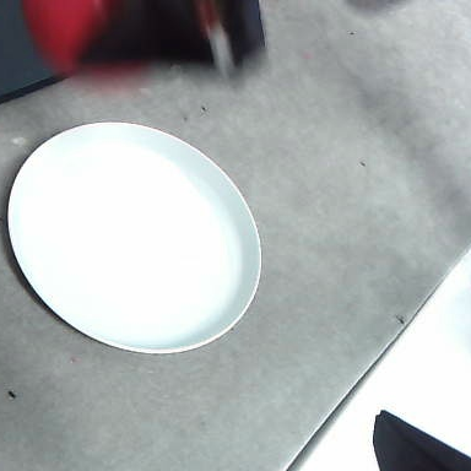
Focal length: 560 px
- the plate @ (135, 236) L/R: Left
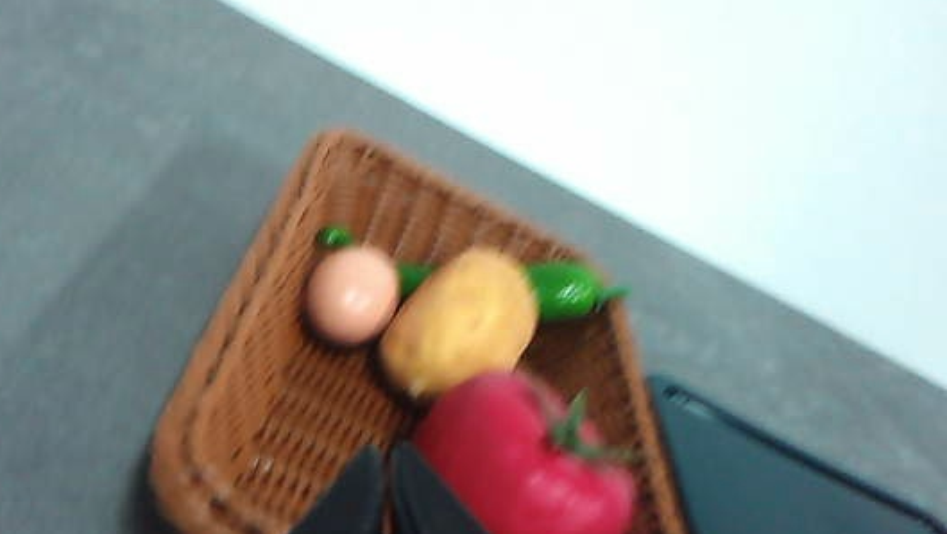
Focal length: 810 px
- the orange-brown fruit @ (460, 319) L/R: Right
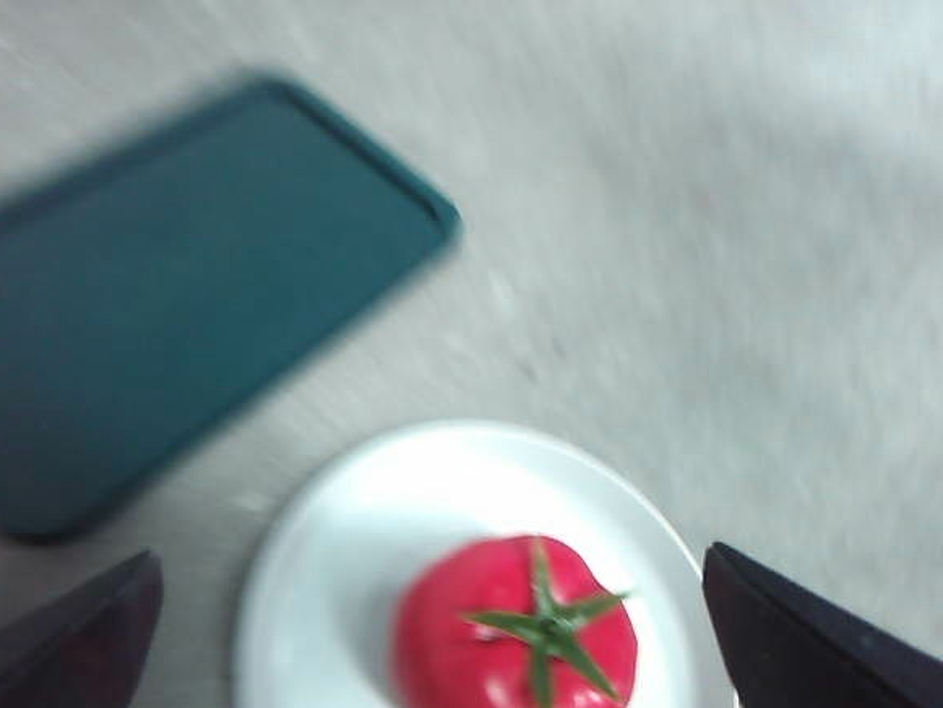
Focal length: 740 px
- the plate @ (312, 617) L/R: Left
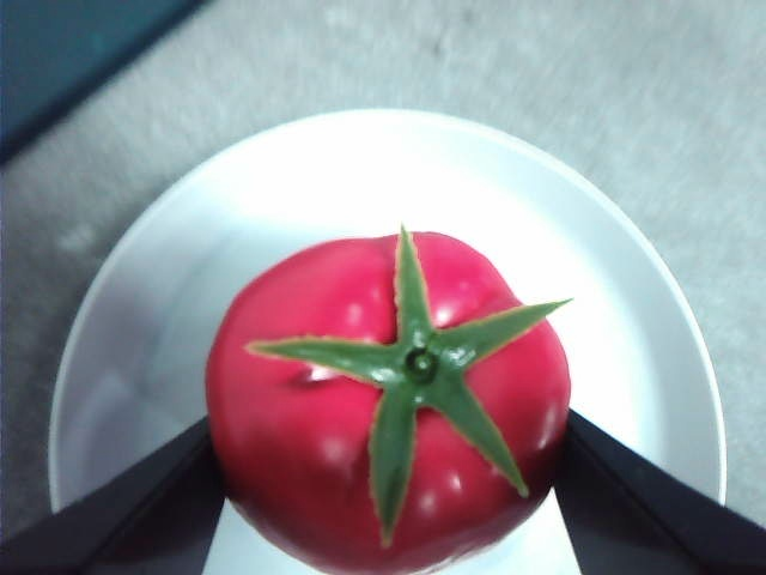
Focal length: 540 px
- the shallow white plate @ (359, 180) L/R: Left
